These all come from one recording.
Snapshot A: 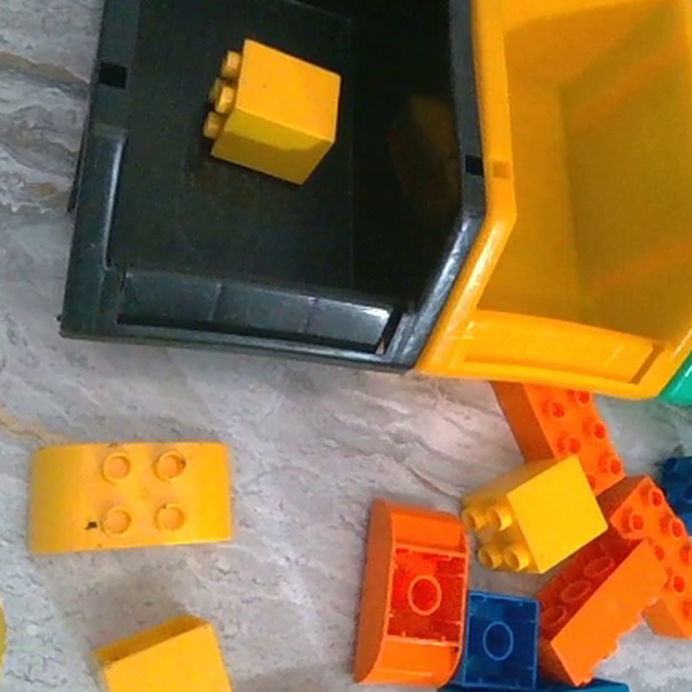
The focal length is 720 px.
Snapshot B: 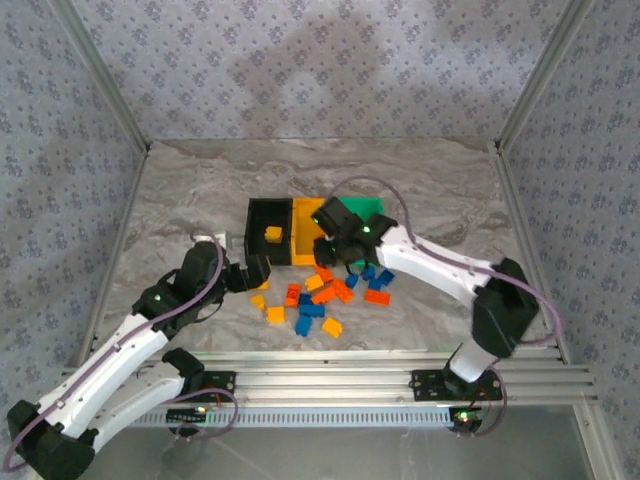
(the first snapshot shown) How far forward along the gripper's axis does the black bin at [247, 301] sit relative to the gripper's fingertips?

Approx. 0.142 m

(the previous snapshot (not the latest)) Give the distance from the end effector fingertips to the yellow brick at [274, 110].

Approx. 0.202 m

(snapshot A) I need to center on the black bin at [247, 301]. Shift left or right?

Left

